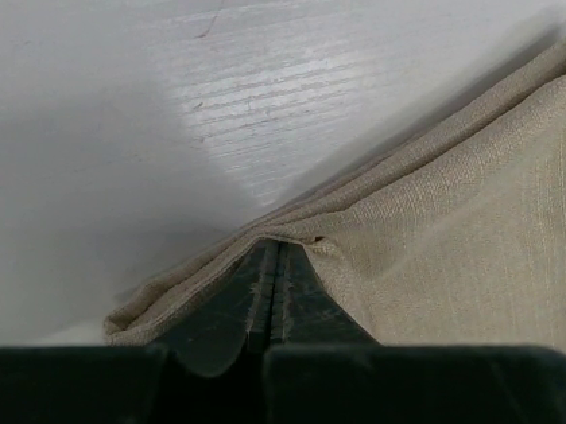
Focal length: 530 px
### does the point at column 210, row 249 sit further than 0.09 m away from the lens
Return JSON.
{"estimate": true}

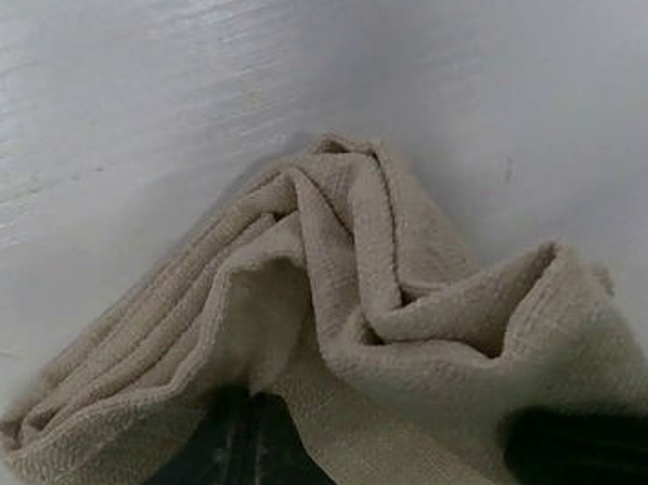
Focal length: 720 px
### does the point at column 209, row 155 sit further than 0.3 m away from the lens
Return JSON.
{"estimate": false}

